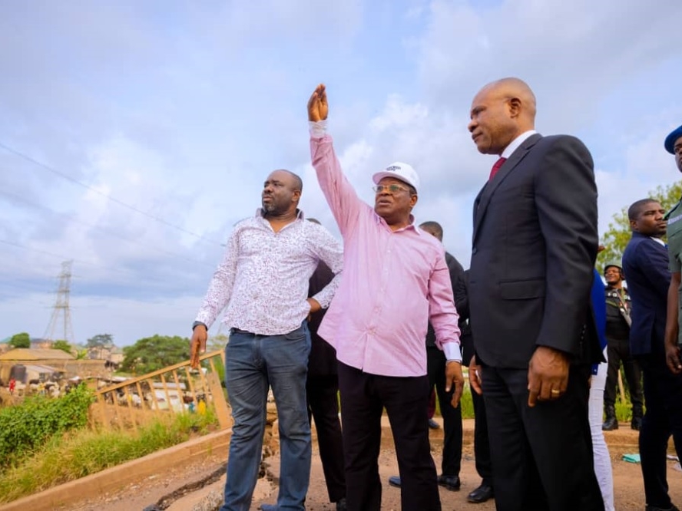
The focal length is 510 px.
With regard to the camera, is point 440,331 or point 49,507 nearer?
point 440,331

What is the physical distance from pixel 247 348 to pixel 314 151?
1.27m

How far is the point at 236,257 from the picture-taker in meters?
3.51

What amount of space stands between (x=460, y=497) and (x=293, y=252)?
7.49ft

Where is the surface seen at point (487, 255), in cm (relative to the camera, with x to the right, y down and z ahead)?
(57, 0, 199)

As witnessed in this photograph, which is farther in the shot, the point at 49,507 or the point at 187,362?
the point at 187,362

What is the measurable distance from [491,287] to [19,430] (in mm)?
9269

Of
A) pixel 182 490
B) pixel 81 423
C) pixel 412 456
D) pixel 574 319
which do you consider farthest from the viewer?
pixel 81 423

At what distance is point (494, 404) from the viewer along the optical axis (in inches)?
75.5

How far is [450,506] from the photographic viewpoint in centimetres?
365

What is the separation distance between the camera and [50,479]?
5.72 metres

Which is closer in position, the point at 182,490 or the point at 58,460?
the point at 182,490

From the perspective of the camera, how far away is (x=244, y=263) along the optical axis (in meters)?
3.37

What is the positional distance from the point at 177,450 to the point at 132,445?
3.17 ft

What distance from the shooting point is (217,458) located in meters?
5.62

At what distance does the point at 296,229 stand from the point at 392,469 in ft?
8.95

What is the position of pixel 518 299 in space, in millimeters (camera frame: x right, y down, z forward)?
(646, 161, 1855)

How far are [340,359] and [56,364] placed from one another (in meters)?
39.9

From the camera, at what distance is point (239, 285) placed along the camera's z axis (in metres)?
3.30

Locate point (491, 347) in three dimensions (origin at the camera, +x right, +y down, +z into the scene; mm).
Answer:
(565, 344, 1910)

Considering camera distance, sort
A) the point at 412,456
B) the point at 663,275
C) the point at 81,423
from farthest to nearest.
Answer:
the point at 81,423
the point at 663,275
the point at 412,456

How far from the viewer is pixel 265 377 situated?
3241 millimetres

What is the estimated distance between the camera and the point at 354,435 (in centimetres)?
265
